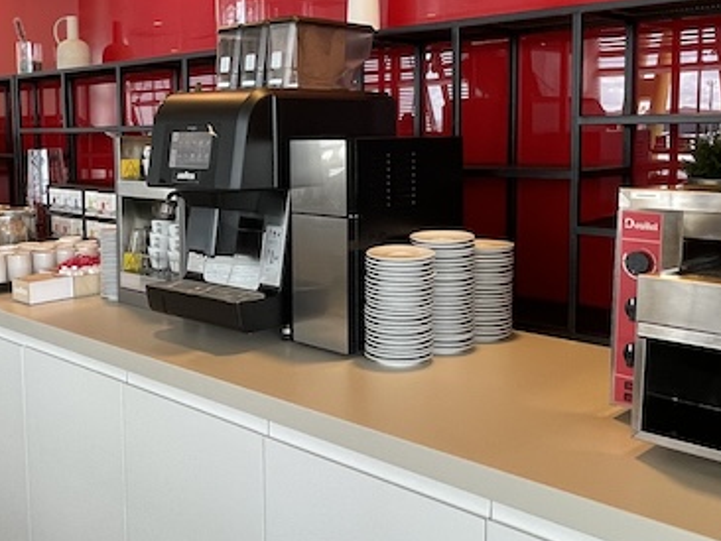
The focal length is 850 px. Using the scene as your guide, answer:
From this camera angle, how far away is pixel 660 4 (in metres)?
1.62

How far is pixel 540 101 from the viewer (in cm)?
202

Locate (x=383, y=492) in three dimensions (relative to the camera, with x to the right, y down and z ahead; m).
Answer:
(0.03, 0.33, 1.29)

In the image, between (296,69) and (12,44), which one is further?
(12,44)

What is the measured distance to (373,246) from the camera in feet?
5.51

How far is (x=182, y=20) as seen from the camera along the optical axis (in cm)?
291

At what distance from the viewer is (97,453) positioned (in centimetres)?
182

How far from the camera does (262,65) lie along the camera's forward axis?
1.97 metres

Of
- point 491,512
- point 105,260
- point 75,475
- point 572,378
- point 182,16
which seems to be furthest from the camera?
point 182,16

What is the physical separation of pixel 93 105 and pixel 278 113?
209 centimetres

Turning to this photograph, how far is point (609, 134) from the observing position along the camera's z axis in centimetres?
191

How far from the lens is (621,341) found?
1347 mm

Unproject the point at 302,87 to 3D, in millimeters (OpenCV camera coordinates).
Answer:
(-131, -413, 1877)

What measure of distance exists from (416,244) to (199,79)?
55.5 inches

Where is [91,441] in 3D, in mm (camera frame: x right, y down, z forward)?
(-584, 371, 1826)

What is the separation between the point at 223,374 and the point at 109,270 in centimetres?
82

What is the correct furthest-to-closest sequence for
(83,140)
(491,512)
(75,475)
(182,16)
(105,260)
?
1. (83,140)
2. (182,16)
3. (105,260)
4. (75,475)
5. (491,512)

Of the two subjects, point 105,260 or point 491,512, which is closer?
point 491,512

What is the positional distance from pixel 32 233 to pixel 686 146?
86.1 inches

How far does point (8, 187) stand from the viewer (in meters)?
3.89

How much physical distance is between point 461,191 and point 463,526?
91 cm

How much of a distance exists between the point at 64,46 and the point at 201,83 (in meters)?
0.77

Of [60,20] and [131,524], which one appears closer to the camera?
[131,524]
